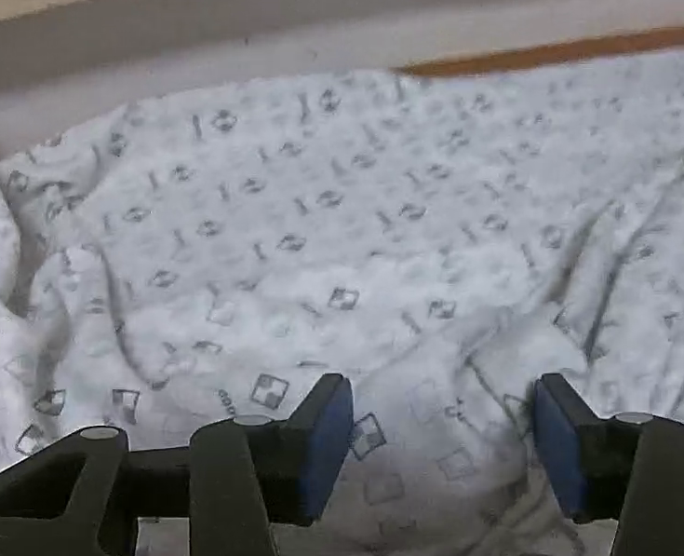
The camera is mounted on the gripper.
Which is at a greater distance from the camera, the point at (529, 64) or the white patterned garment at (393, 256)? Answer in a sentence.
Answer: It's the point at (529, 64).
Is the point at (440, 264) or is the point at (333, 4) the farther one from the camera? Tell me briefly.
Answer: The point at (333, 4).
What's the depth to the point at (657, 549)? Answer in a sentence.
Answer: I'd estimate 6.7 cm.
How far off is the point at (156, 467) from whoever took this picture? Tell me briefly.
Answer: Roughly 9.5 cm from the viewpoint.
